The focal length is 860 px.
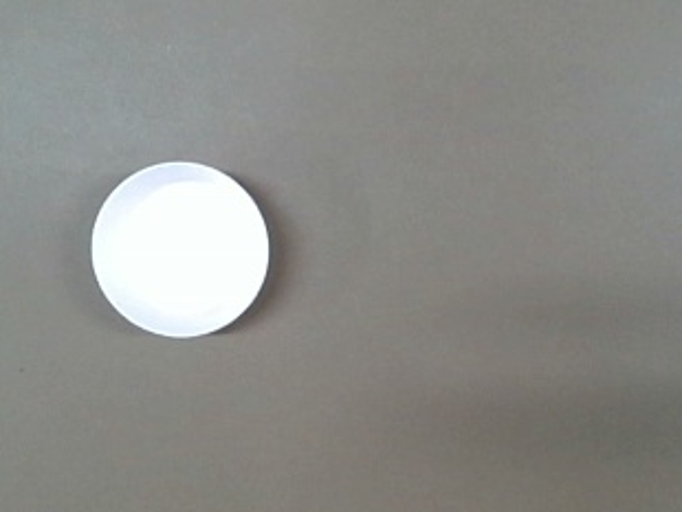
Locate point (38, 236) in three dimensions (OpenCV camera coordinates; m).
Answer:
(-0.217, -0.014, 0.624)

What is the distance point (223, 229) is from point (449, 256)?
164 millimetres

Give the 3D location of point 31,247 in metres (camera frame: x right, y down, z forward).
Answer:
(-0.222, -0.006, 0.624)

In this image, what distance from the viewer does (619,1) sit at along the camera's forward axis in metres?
0.607

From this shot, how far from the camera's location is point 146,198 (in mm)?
602

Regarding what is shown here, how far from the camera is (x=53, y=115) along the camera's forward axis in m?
0.618

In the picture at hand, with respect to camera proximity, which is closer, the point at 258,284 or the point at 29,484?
the point at 258,284

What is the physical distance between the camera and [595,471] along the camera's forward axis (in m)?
0.627

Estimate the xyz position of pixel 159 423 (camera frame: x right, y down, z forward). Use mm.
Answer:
(-132, 122, 631)

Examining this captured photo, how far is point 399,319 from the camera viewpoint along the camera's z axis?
2.045ft

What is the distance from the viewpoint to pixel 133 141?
2.031 feet

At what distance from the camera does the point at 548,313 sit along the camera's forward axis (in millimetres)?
621

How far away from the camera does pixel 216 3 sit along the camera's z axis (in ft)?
2.007

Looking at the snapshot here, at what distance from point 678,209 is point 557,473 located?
215mm

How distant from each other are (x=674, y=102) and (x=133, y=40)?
1.291 ft

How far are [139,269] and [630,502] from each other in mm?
399

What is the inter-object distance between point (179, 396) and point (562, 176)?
0.322 metres

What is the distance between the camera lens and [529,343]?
623 millimetres

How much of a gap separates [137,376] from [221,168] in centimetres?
16.4
